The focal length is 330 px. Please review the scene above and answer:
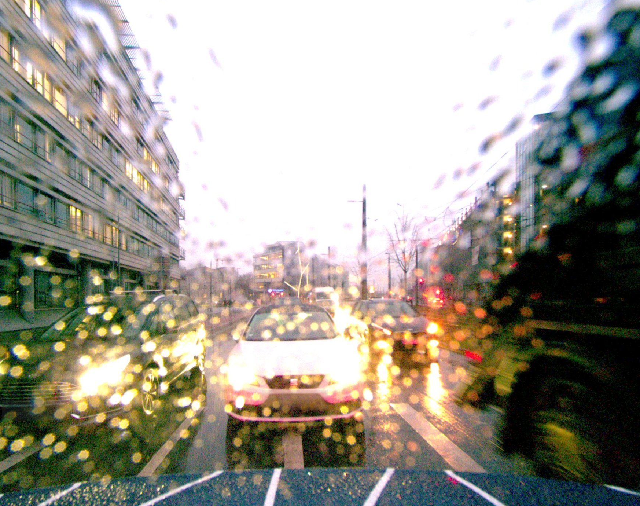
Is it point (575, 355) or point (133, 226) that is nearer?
point (575, 355)

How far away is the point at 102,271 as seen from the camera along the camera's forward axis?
2460 cm

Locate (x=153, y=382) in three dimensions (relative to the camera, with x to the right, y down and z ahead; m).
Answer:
(-2.30, 1.76, 4.13)

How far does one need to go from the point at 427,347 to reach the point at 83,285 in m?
22.3

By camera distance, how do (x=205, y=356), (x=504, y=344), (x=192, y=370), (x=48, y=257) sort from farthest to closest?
(x=48, y=257) > (x=205, y=356) > (x=192, y=370) > (x=504, y=344)

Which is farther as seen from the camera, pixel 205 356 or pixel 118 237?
pixel 118 237

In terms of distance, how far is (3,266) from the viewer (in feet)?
46.6

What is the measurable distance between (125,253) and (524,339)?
29454 mm

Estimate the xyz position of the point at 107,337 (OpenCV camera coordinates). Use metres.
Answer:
(-3.87, 1.51, 5.44)

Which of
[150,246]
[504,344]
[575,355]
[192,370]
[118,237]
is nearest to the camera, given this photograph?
[575,355]

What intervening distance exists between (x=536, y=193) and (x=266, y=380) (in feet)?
9.88

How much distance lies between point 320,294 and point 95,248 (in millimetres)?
18720

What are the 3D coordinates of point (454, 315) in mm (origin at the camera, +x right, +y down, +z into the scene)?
(11231, 5533, 29751)

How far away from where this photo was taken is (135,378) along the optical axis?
374 centimetres

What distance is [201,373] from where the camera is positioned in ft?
21.9

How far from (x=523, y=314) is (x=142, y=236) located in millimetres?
34454

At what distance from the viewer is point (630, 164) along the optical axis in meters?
2.14

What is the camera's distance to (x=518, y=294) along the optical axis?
2.61 meters

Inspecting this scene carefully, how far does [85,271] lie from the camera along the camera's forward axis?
20875 mm

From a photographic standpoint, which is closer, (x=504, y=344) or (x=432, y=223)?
(x=504, y=344)

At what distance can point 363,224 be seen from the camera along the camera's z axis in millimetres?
25164

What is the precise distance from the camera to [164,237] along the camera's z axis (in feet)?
129

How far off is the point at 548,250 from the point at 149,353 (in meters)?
4.61
